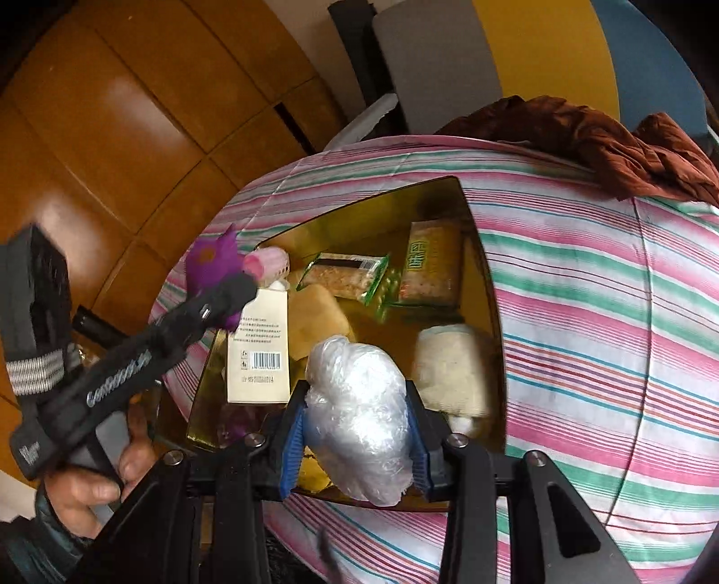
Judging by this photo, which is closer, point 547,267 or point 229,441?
point 547,267

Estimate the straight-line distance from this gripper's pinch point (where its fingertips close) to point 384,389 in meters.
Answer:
0.029

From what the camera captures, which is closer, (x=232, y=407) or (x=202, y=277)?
(x=202, y=277)

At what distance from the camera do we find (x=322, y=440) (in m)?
0.095

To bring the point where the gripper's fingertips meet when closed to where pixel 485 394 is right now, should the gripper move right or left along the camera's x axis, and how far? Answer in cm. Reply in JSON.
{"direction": "right", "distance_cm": 7.2}

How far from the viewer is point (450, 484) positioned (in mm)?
62

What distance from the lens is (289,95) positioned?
36.41 inches

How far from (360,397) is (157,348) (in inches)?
3.19

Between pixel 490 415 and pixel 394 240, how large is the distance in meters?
0.223

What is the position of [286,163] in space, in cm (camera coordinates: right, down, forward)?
(-28.8, -65.0, 104.8)

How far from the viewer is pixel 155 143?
2.011 ft

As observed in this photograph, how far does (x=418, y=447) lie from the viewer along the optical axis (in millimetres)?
80

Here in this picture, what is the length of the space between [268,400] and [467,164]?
1.225 ft

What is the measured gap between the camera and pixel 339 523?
167 millimetres

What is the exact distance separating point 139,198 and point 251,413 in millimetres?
857

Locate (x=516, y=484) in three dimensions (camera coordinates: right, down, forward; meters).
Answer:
(0.049, 0.052, 0.060)

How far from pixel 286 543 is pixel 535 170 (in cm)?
48.4

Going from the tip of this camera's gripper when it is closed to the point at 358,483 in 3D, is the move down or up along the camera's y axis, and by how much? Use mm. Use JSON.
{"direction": "down", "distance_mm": 29}

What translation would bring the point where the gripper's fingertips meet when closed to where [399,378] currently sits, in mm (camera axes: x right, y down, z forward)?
(18, -10, -19)

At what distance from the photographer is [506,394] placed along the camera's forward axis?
0.123 meters

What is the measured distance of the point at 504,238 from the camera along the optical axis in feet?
0.768

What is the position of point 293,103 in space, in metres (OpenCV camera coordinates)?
(-0.267, -0.940, 0.955)

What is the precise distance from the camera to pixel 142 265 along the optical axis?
703mm

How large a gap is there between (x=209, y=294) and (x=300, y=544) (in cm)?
20.9

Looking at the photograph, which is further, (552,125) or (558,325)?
(552,125)

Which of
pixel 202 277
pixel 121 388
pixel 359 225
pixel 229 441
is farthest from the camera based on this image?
pixel 359 225

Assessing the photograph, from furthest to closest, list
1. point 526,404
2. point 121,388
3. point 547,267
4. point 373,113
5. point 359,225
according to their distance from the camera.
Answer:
point 373,113 > point 359,225 > point 547,267 > point 526,404 > point 121,388
